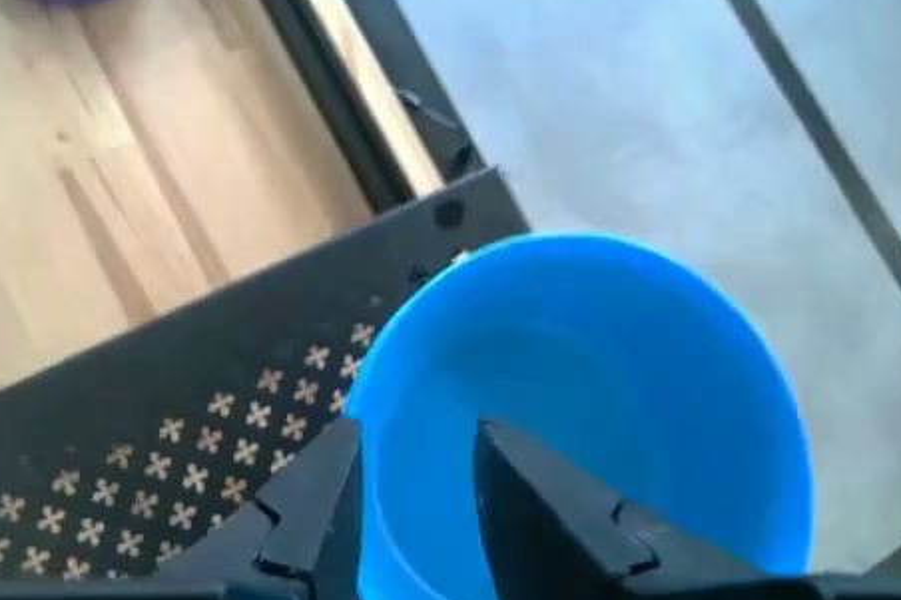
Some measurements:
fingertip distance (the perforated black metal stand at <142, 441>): 4.4 inches
